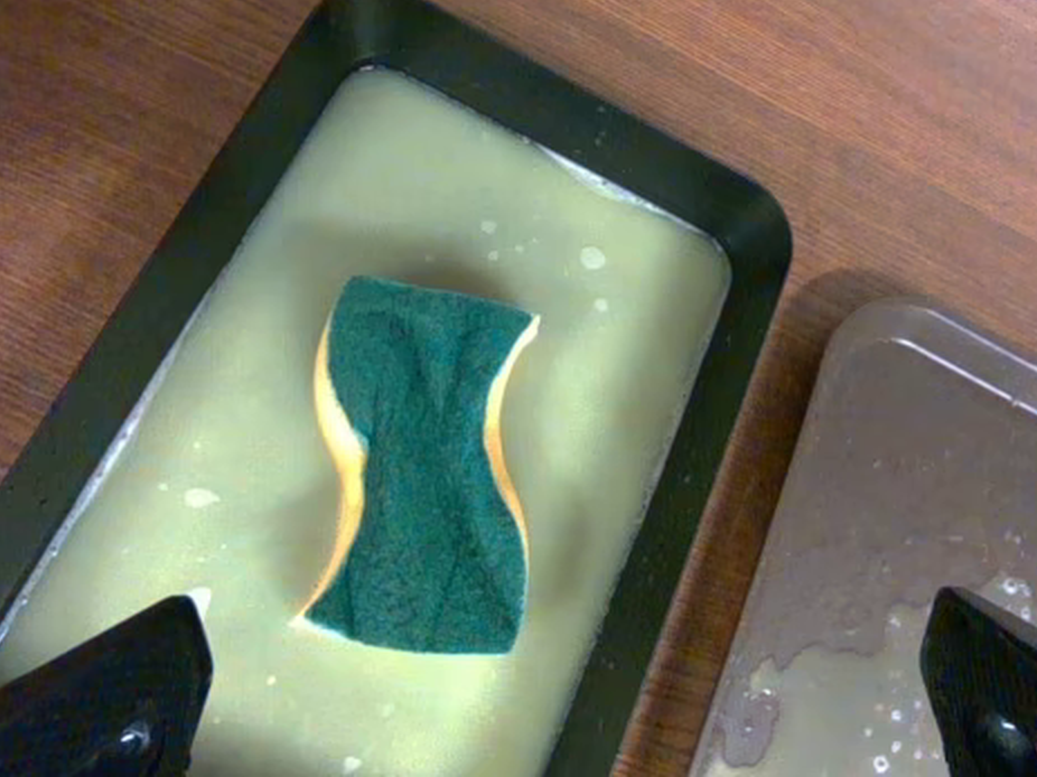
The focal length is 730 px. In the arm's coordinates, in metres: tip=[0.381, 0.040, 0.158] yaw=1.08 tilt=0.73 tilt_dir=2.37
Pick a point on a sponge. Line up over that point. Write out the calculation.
Sponge: at (426, 574)
Where the gripper would land: (460, 588)
Offset right in the picture ≈ -0.010 m
Offset up in the picture ≈ 0.005 m
Picture right, in the arm's axes = (cos(yaw), sin(yaw)) = (cos(1.08), sin(1.08)) = (0.471, 0.882)
Picture up, in the arm's axes = (-sin(yaw), cos(yaw)) = (-0.882, 0.471)
Move = offset right * picture right + offset up * picture up = -0.010 * (0.471, 0.882) + 0.005 * (-0.882, 0.471) = (-0.009, -0.006) m
New position = tip + move = (0.381, 0.040) + (-0.009, -0.006) = (0.372, 0.034) m
Length of the move = sqrt((-0.009)^2 + (-0.006)^2) = 0.011 m
Lined up already (within 0.02 m)? 0.011 < 0.02, so yes
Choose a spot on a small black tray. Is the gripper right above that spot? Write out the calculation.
Small black tray: at (372, 27)
Where the gripper would land: (460, 588)
Offset right in the picture ≈ -0.040 m
Offset up in the picture ≈ 0.201 m
Picture right, in the arm's axes = (cos(yaw), sin(yaw)) = (cos(1.08), sin(1.08)) = (0.471, 0.882)
Picture up, in the arm's axes = (-sin(yaw), cos(yaw)) = (-0.882, 0.471)
Move = offset right * picture right + offset up * picture up = -0.040 * (0.471, 0.882) + 0.201 * (-0.882, 0.471) = (-0.196, 0.059) m
New position = tip + move = (0.381, 0.040) + (-0.196, 0.059) = (0.185, 0.099) m
Length of the move = sqrt((-0.196)^2 + 0.059^2) = 0.205 m
Lined up (within 0.02 m)? 0.205 >= 0.02, so no
